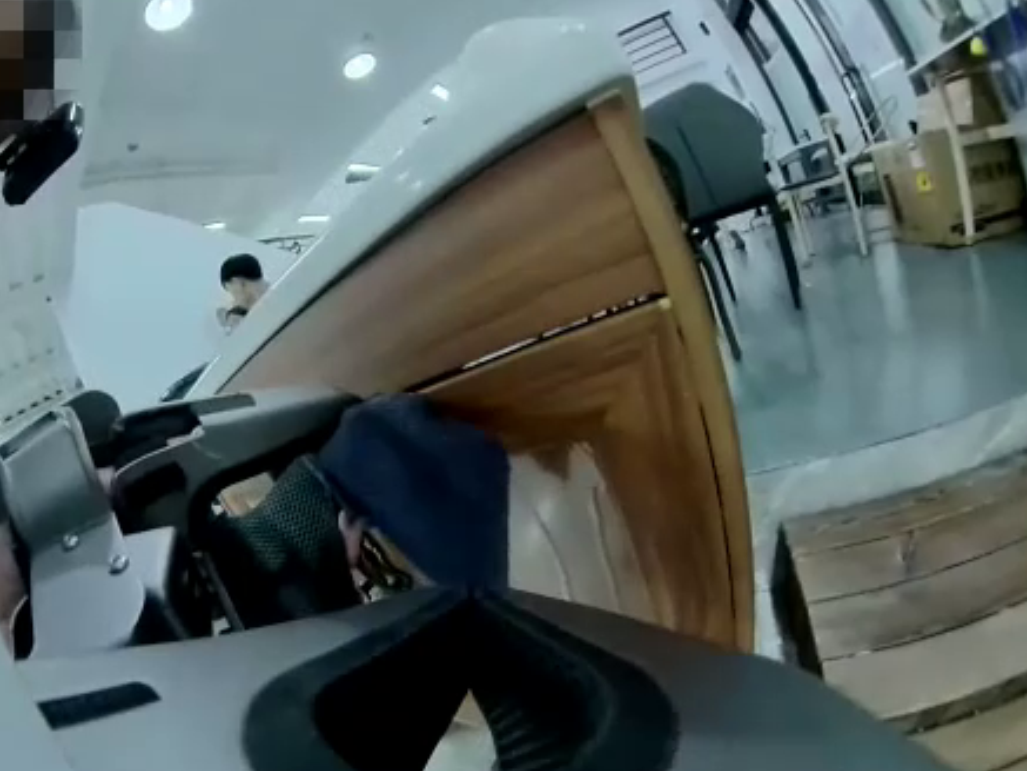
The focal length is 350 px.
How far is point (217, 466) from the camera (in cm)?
11.0
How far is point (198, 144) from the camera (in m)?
3.18
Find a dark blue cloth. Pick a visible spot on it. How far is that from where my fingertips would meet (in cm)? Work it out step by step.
Where the fingertips would meet: at (453, 584), depth ≈ 10.7 cm
Dark blue cloth: at (428, 478), depth ≈ 13.3 cm
Forward = object depth − fingertip depth = 13.3 − 10.7 = 2.6 cm
Right of the fingertips ≈ -1.1 cm
Down from the fingertips ≈ -3.0 cm
Straight-line distance = √(forward² + right² + down²) = √(2.6² + (-1.1)² + (-3.0)²) = 4.1 cm
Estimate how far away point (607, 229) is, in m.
0.12
